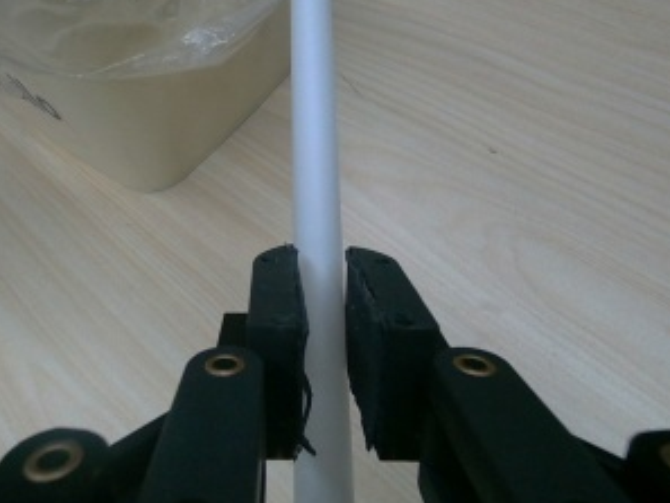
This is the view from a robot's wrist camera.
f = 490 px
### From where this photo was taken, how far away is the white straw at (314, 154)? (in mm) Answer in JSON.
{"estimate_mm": 114}

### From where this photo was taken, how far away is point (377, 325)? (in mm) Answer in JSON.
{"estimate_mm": 79}

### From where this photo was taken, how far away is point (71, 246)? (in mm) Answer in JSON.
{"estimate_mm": 247}

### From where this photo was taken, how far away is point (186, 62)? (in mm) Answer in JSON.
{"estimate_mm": 201}

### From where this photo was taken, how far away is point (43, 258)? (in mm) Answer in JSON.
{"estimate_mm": 244}

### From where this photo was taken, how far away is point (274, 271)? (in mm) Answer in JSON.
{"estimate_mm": 91}

